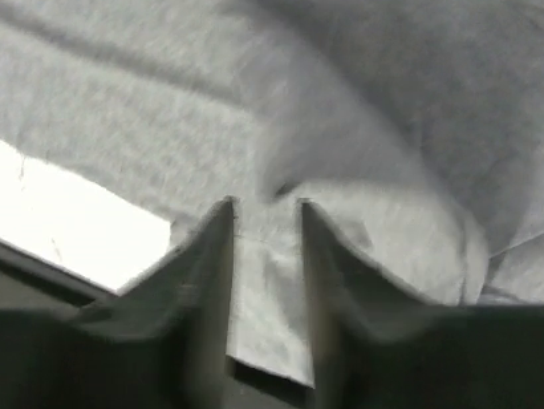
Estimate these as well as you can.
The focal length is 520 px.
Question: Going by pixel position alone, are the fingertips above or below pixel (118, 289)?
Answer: above

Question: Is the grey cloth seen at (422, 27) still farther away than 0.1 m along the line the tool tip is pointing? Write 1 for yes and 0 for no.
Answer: 0

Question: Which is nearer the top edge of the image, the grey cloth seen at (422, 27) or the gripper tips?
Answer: the grey cloth seen at (422, 27)

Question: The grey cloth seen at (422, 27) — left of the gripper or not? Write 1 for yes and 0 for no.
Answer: 0

